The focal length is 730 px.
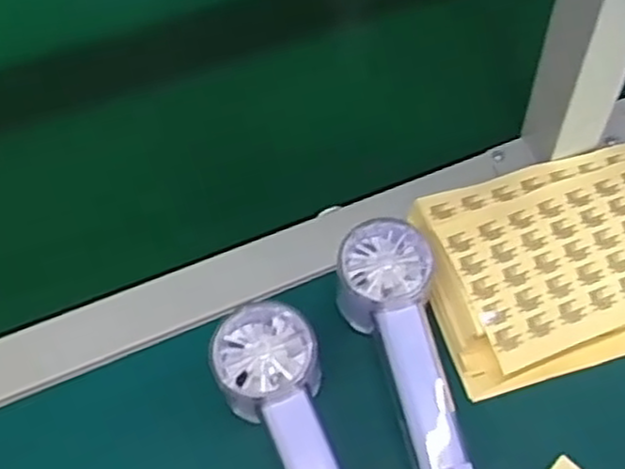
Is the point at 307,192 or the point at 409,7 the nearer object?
the point at 409,7

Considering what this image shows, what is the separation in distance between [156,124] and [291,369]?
734mm

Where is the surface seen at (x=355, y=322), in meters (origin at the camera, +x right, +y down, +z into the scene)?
(0.027, 0.056, 0.460)

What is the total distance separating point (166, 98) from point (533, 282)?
0.737m

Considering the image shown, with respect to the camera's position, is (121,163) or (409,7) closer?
(409,7)

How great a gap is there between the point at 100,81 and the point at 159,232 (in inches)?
8.82

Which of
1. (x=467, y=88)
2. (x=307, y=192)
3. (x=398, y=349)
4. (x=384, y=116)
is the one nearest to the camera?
(x=398, y=349)

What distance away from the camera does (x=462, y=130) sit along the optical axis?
81.4 cm

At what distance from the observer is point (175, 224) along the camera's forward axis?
1097mm

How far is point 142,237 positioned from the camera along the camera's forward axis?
1107 mm

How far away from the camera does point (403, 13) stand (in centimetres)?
82.1

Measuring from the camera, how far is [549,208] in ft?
1.511

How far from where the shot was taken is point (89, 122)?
1085mm

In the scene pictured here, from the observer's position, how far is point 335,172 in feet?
3.227

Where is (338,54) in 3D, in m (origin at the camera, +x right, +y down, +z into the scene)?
(0.034, -0.222, 0.913)

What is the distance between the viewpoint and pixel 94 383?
1.630 feet

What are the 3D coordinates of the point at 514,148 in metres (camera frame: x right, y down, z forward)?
(0.147, -0.063, 0.519)

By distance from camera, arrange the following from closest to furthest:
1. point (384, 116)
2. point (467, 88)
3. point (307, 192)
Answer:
1. point (467, 88)
2. point (384, 116)
3. point (307, 192)

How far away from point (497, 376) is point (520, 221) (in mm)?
100

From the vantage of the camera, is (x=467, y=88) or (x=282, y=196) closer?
(x=467, y=88)

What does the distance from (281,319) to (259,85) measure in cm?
63.6

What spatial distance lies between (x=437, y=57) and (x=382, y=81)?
98 mm

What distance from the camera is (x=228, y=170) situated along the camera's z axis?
1059 millimetres
